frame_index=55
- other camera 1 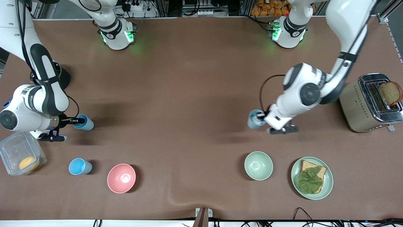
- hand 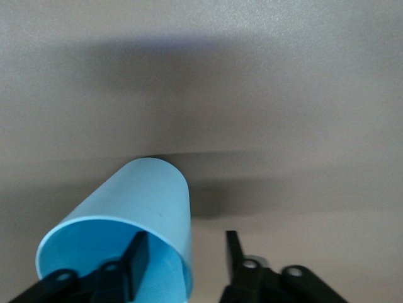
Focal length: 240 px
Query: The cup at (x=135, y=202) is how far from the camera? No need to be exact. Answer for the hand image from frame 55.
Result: about 12 centimetres
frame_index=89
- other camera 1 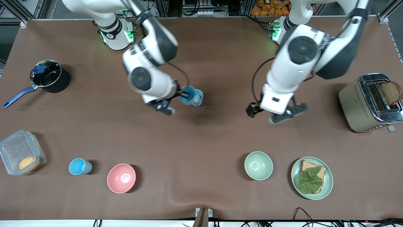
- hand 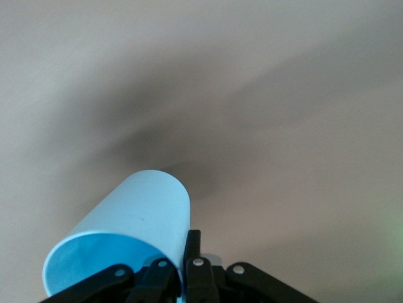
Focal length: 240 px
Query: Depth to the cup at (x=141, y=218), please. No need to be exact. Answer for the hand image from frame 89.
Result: about 12 centimetres
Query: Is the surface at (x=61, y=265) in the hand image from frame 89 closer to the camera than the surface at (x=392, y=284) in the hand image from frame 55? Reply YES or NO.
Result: YES
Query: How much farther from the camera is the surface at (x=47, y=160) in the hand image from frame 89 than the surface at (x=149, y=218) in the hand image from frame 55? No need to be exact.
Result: 24 centimetres
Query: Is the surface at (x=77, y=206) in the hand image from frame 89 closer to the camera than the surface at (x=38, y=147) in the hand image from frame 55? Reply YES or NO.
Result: NO
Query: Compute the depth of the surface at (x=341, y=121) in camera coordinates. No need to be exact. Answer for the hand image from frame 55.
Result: about 16 centimetres
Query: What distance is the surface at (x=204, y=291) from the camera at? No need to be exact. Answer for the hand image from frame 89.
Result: about 9 centimetres
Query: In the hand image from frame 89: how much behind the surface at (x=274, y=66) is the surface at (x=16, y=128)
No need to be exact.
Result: about 5 centimetres
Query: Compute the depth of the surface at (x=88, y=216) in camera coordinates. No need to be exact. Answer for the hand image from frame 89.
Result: about 12 centimetres
